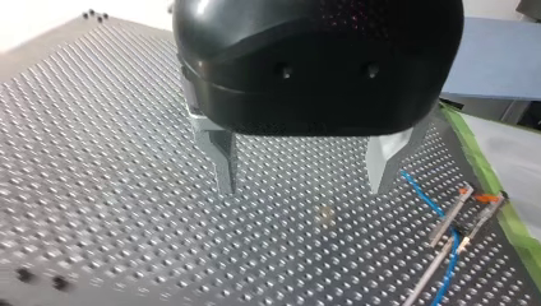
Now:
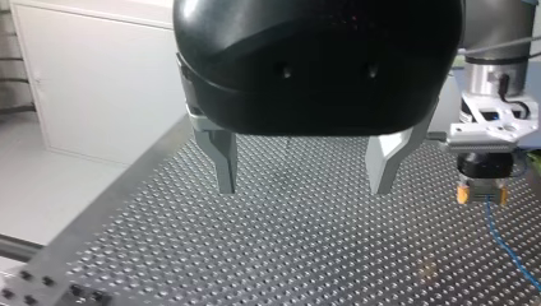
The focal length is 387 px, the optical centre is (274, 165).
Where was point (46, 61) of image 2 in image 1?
out of view
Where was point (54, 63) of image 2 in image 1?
out of view
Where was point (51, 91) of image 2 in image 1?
out of view
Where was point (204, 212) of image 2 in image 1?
[52, 138]
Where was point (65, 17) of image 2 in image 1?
out of view
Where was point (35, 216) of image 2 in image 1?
out of view
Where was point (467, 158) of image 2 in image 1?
hidden
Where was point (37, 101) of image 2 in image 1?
out of view
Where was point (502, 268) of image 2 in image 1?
[404, 207]
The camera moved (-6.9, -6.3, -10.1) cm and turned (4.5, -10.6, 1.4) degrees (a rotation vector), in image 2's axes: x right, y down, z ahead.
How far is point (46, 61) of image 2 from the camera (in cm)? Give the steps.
In image 1: out of view, so can't triangulate
Depth by eye ≈ 166.5 cm
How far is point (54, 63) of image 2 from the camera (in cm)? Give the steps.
In image 1: out of view, so can't triangulate
Depth by eye ≈ 166.1 cm
